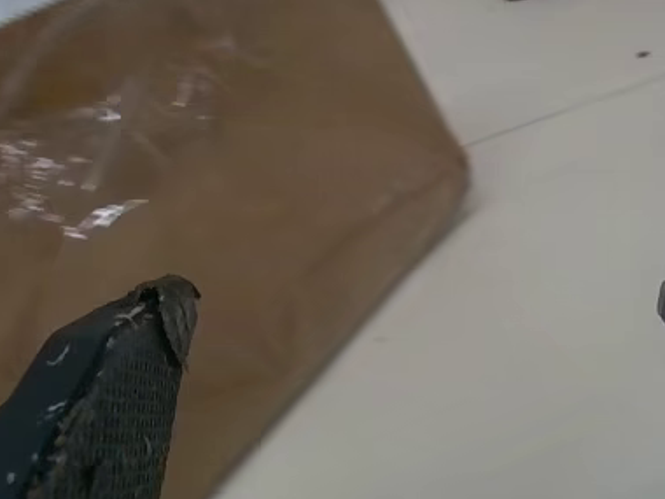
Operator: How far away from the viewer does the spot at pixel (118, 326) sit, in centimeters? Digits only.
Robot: 8.2
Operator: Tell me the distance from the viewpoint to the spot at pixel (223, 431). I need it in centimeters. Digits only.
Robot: 19.5
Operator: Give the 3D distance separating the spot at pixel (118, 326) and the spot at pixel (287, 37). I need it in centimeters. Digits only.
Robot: 16.4
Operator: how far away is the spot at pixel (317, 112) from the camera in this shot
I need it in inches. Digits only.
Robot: 9.1
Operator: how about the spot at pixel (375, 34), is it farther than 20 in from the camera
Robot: no
